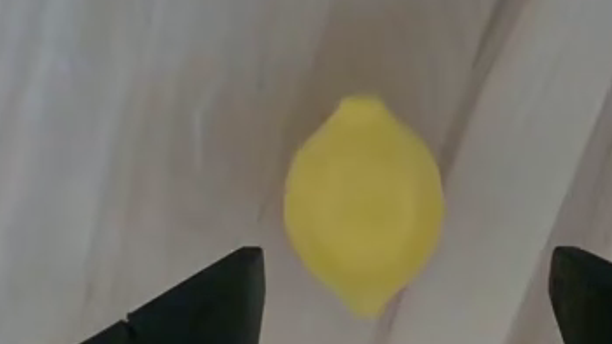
Tell me the distance between the camera and the lemon located at <362, 205>. (in cm) Roughly is fine. Just the number. 14
I'd like the distance from the camera to the point at <521, 217>. (in cm) Roughly is fine. Just the number. 18
From the camera, how far is the point at <119, 278>, in cm? Roughly is fine. Just the number. 18
is the point at <132, 2> closer than 34 cm to the camera
Answer yes or no. yes
How far away does the point at <32, 185> sit from the point where this was shot, in cm? Roughly is fine. Just the number. 17
Calculate the distance from the point at <16, 32> to the lemon located at <362, 205>. (in cm) Roughly is fine. Just the number. 10
